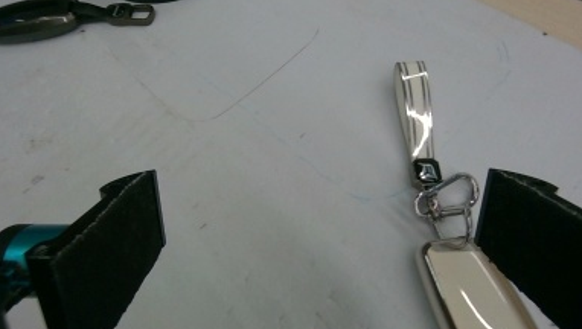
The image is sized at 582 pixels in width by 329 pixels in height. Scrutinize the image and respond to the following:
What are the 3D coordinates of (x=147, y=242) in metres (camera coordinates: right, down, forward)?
(-0.038, 0.020, 0.085)

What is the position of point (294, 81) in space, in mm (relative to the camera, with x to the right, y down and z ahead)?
(3, -62, 248)

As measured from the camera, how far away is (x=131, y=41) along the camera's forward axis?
0.278 m

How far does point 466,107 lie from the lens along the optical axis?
0.230 metres

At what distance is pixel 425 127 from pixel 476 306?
105 mm

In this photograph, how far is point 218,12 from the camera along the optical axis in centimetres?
28.7

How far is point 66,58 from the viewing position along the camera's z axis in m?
0.274

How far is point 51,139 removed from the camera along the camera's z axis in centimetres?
23.7

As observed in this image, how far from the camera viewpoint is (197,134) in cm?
23.1

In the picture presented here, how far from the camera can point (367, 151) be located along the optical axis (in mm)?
218

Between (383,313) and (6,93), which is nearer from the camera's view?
(383,313)

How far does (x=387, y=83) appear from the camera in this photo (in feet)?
0.796

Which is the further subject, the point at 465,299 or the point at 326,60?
the point at 326,60

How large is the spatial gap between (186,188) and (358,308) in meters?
0.127

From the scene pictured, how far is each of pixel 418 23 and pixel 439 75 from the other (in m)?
0.054

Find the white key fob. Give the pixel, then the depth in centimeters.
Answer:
[479, 302], 17.1 centimeters

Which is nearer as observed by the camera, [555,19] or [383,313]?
[383,313]

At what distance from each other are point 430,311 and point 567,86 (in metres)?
0.186
